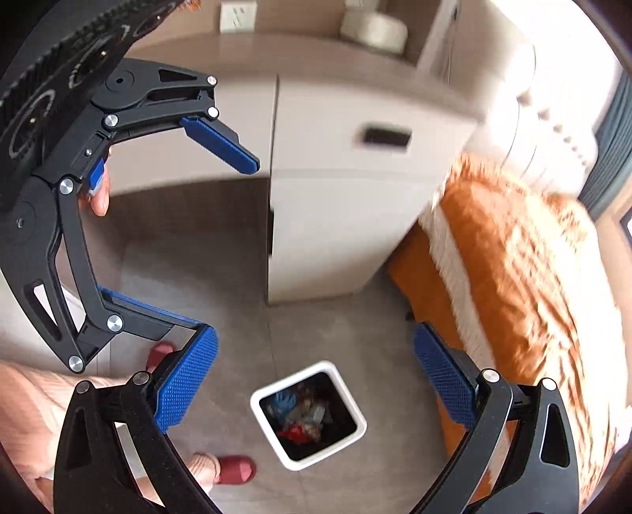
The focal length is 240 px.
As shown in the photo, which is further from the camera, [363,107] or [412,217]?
[412,217]

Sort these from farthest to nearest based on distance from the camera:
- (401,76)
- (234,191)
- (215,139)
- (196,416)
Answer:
(234,191) > (196,416) > (401,76) > (215,139)

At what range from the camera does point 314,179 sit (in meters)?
0.357

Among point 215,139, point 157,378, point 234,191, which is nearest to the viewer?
point 157,378

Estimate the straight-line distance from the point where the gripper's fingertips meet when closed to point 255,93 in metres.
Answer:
0.242

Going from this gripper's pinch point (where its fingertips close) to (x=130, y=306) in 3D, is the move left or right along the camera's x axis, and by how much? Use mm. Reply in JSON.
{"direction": "left", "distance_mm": 76}

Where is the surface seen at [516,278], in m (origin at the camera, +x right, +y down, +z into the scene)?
(0.517, 0.048, 0.463)

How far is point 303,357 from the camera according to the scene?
2.584ft

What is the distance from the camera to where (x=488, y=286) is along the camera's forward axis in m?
0.477

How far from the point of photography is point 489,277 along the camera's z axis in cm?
47.8

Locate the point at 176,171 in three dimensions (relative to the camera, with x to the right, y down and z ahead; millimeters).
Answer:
(-188, -120, 276)

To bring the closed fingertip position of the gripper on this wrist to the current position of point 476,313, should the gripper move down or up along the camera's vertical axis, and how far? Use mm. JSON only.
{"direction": "down", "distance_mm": 98}

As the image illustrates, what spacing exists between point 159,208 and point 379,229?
82.4 centimetres

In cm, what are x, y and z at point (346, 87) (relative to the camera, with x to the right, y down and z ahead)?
(3.7, -19.9, 22.7)

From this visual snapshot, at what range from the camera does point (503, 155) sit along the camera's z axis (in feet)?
1.888

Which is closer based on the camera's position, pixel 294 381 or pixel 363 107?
pixel 363 107

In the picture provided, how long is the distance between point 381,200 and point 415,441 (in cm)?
85.8

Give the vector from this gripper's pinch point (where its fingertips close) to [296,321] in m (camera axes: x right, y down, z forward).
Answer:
(-0.069, 0.185, 0.720)

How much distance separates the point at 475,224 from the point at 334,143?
1.521 feet

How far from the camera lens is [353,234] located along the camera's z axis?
1.700 ft

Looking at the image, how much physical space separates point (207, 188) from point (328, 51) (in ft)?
2.278

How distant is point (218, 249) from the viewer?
94.1 cm

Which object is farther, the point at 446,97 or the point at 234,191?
the point at 234,191

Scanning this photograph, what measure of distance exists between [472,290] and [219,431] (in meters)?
0.850

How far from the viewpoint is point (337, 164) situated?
339mm

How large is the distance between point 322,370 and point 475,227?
522 mm

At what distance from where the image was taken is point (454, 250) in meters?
0.566
